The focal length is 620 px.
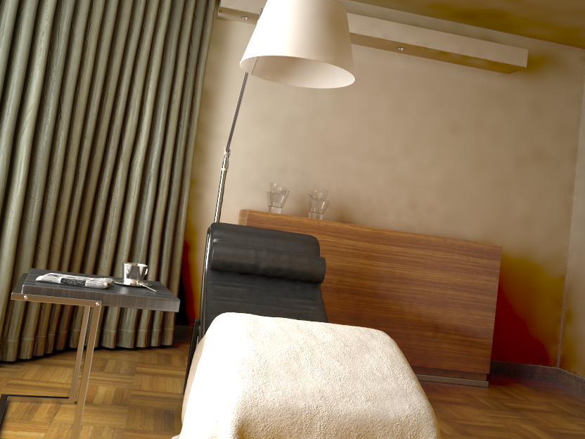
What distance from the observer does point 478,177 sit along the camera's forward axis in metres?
4.51

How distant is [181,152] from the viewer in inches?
149

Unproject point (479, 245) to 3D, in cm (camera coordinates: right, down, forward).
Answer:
(120, 17, 403)

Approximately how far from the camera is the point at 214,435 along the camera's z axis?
1638 mm

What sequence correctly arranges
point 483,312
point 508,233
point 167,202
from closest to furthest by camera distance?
point 167,202, point 483,312, point 508,233

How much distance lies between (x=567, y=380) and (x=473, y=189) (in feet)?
4.88

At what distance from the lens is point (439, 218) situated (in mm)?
4453

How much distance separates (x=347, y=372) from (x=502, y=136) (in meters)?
3.20

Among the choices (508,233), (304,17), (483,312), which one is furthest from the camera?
(508,233)

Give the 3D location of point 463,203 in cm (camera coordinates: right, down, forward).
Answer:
(122, -12, 449)

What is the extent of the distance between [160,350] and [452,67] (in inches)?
110

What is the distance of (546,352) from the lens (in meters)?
4.62

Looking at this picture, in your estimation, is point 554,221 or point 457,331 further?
point 554,221

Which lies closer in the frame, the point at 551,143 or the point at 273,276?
the point at 273,276

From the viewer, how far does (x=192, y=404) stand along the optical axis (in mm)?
2015

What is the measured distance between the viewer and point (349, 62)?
2.25 metres

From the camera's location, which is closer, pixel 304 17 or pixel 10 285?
pixel 304 17

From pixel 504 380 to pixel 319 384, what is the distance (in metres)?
2.98

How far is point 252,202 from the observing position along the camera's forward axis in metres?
4.18

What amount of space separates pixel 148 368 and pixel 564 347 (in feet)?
9.87

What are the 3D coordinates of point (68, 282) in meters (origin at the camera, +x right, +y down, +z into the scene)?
(-0.77, 0.21, 2.14)

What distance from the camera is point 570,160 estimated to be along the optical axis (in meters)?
4.66

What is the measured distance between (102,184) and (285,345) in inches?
74.7
